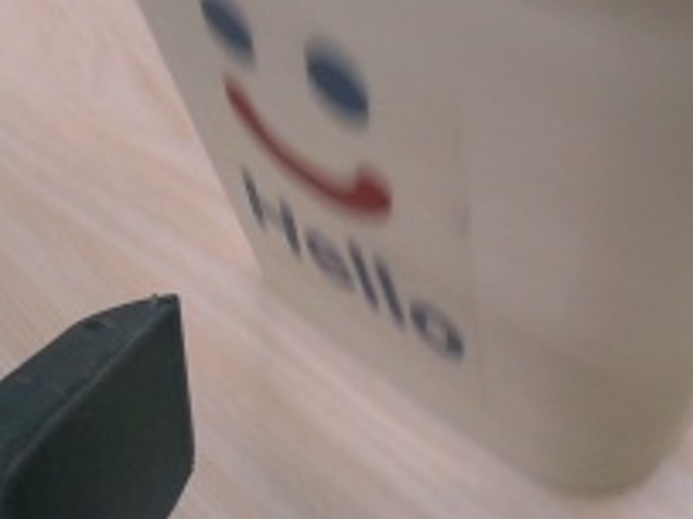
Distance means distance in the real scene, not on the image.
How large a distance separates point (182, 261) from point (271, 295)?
34 mm

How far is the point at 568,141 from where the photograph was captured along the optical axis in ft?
0.311

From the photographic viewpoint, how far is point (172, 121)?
294 millimetres

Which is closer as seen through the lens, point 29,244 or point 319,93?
point 319,93

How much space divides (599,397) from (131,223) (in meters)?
0.175

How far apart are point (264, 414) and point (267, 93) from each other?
95 mm

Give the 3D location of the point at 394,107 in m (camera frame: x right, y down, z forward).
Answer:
(0.008, -0.024, 0.118)

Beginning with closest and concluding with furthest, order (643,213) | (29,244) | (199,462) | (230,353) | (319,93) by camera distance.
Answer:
(643,213), (319,93), (199,462), (230,353), (29,244)

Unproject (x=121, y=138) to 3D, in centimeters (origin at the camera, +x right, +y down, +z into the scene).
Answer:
(-8.3, -4.5, 29.2)

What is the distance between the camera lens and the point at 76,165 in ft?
0.935

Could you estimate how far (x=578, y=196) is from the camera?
101mm

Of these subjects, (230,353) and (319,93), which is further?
(230,353)

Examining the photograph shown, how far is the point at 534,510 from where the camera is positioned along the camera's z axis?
17.5 centimetres

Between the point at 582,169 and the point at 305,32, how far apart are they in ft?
0.169

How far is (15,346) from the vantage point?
233mm

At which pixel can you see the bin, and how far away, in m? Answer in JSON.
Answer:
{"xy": [547, 155], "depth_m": 0.099}

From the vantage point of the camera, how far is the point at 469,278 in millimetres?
136

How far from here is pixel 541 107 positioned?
94 mm
